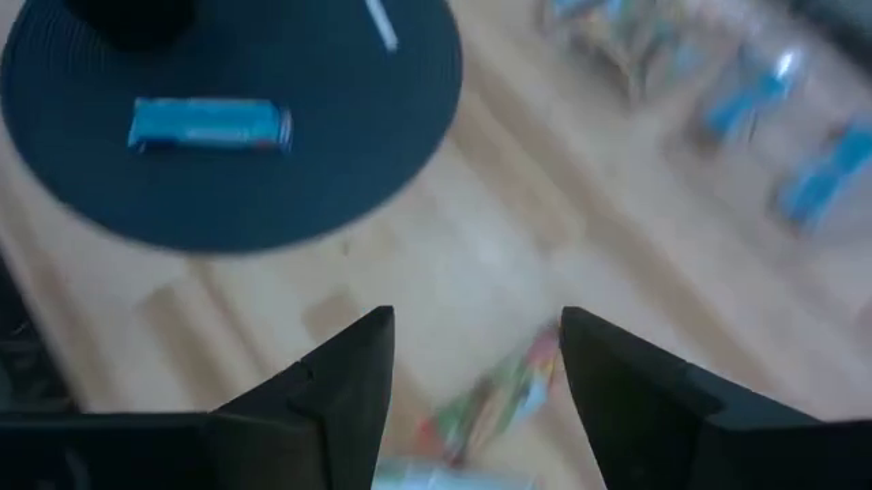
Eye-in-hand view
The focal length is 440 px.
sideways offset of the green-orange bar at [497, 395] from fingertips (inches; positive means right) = 1
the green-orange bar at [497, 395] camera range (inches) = 12
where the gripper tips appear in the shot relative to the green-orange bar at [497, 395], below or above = above
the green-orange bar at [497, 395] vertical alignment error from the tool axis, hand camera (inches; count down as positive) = 6
